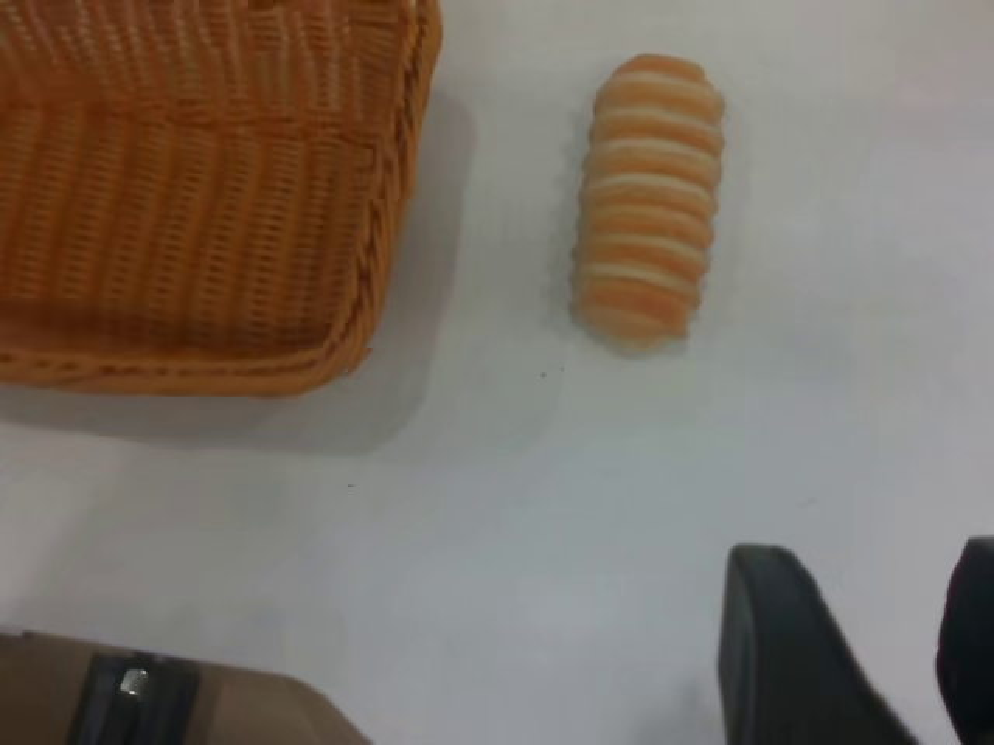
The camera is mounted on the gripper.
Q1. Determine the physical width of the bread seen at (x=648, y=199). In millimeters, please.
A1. Somewhere near 63 millimeters.

